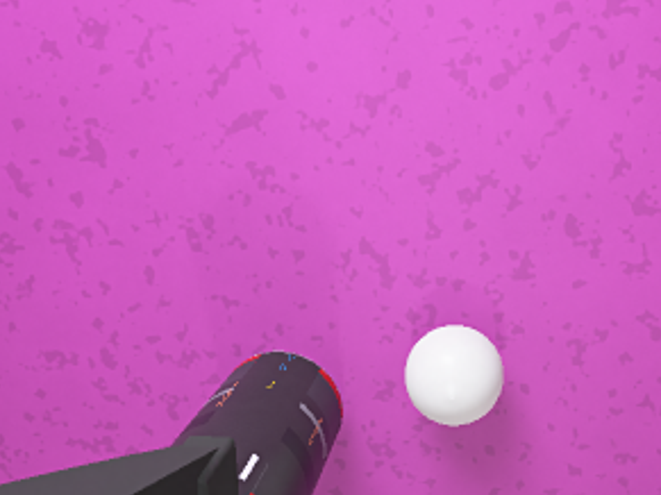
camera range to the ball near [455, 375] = 0.276 meters.
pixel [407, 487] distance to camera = 0.335 meters.
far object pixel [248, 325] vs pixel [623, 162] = Pixel [248, 325].
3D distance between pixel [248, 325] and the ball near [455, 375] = 0.098 meters.
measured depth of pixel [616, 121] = 0.276 meters.
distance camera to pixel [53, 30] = 0.316 meters.
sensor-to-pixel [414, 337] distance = 0.316 meters.
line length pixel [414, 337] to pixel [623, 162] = 0.114 meters.
